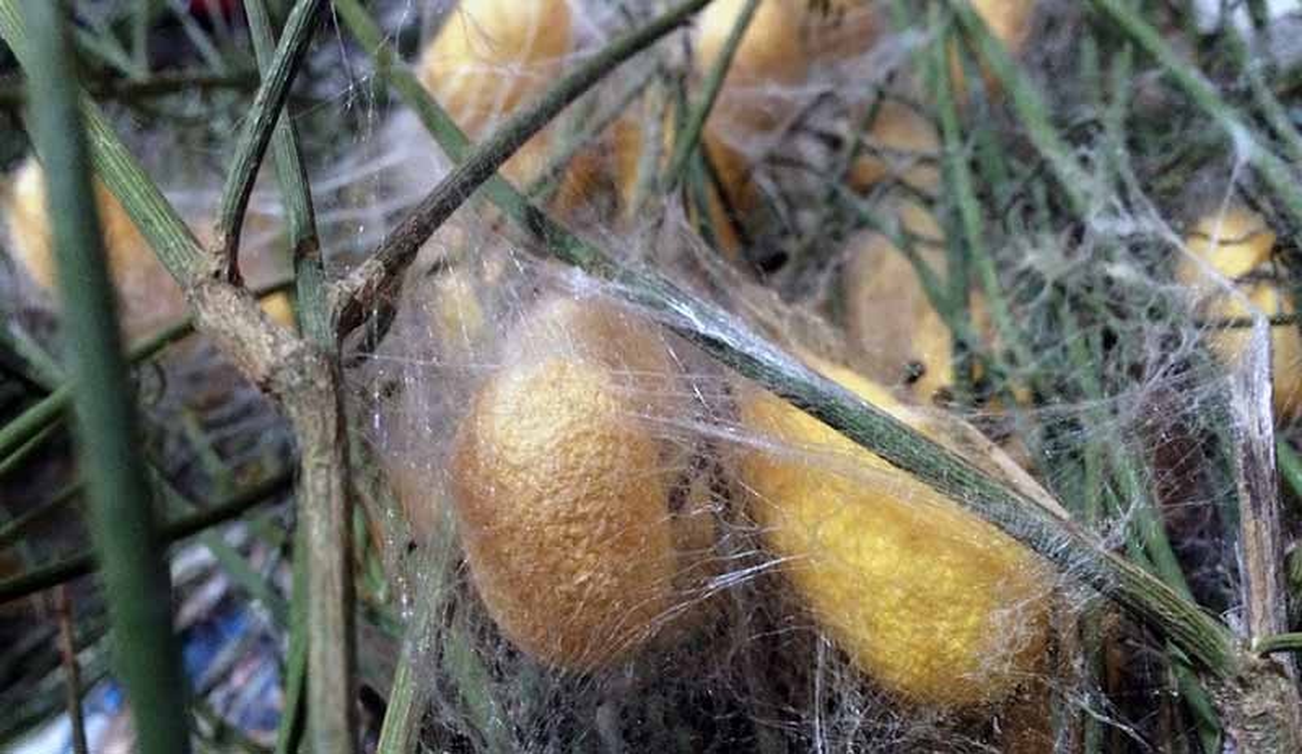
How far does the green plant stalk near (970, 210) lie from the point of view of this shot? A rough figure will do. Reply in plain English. Seen from the camera, the green plant stalk near (970, 210) lies at a depth of 9 in.
